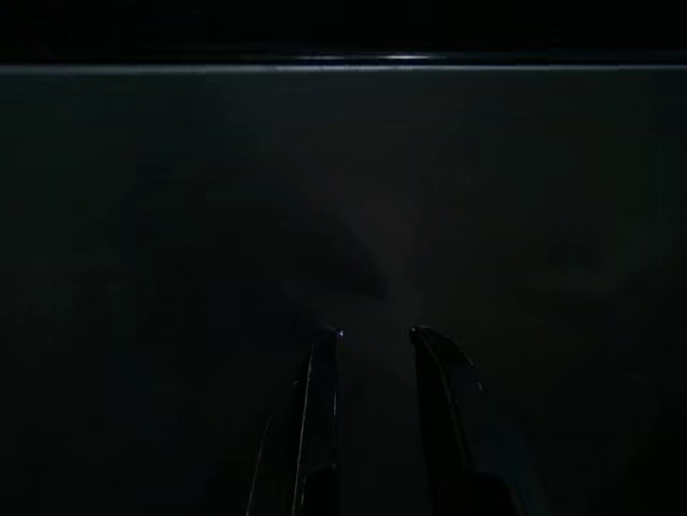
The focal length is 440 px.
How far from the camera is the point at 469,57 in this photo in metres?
0.09

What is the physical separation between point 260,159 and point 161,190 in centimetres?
2.1

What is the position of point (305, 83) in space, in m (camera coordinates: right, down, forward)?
(-0.008, -0.034, 0.086)

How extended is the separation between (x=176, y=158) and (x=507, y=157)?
68 mm

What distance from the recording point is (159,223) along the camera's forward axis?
0.290 ft

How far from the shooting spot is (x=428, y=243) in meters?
0.10

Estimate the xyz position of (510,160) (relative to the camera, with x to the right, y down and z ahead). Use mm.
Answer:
(36, -20, 93)

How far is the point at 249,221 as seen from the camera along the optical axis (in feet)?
0.30

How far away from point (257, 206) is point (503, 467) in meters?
0.06

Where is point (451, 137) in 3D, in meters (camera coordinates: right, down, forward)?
(0.022, -0.023, 0.088)

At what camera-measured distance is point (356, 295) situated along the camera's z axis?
10.3 cm

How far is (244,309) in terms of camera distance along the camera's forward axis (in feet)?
0.34

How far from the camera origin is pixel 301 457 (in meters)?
0.06

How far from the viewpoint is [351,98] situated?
86mm

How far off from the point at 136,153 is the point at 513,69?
76mm

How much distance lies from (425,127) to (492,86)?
1.6 centimetres

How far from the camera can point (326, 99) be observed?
0.09 meters

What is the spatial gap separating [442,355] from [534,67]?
61 millimetres
